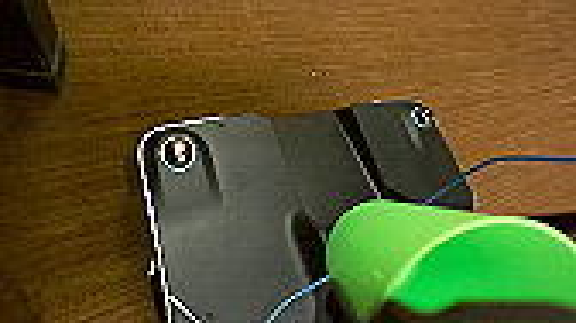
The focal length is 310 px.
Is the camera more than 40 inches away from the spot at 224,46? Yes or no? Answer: No.
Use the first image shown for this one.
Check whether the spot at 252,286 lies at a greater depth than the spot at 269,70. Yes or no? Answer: No.
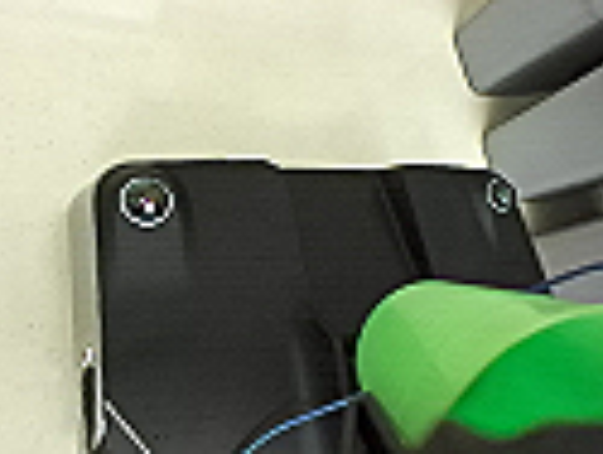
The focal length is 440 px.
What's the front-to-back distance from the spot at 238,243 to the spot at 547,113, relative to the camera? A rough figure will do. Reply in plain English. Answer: Around 19 inches, I think.
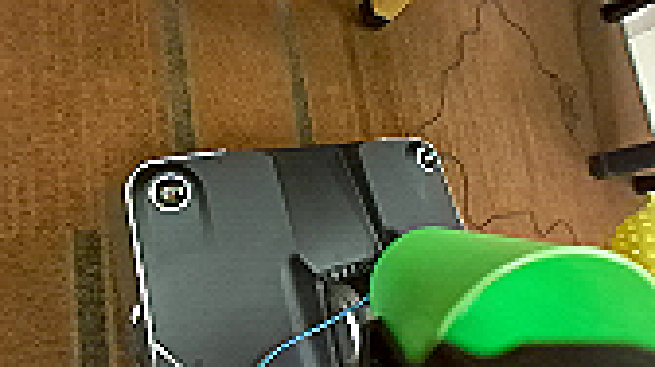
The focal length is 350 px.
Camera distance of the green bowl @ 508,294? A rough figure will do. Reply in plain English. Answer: 6 inches.
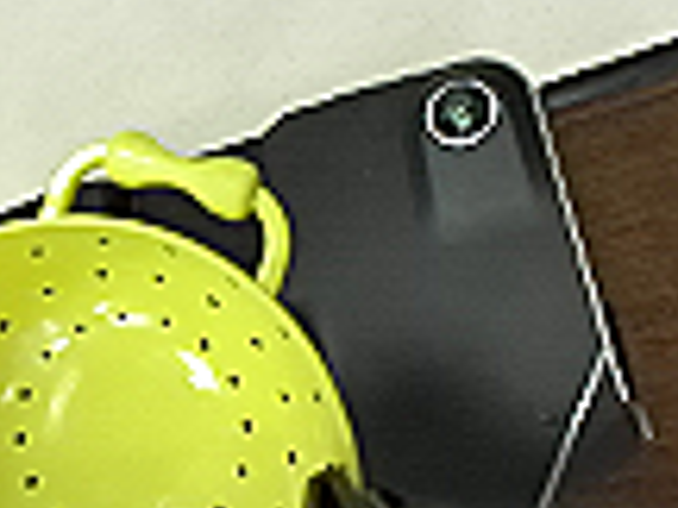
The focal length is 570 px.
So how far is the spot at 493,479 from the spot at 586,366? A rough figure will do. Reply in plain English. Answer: Straight line: 4 inches.
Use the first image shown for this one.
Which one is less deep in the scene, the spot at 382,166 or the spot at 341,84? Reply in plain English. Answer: The spot at 382,166 is closer.
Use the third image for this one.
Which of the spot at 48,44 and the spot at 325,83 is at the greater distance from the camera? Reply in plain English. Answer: the spot at 325,83
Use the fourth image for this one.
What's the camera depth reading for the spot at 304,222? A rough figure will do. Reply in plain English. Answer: I'd estimate 19 inches.
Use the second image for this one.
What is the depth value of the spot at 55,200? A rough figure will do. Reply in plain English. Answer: 28 inches or so.
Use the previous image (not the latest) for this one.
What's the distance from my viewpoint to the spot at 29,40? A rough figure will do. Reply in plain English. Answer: Its depth is about 27 inches.
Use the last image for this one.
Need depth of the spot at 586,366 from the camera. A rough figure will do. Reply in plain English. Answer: It's 15 inches away.
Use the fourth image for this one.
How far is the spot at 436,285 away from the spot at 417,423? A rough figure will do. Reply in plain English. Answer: Best guess: 4 inches.
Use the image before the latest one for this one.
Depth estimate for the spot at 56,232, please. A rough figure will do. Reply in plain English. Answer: Maybe 25 inches.
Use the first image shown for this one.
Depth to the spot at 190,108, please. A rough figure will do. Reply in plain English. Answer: Its depth is about 30 inches.
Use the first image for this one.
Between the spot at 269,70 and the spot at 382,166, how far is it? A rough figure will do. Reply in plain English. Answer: Best guess: 16 inches.
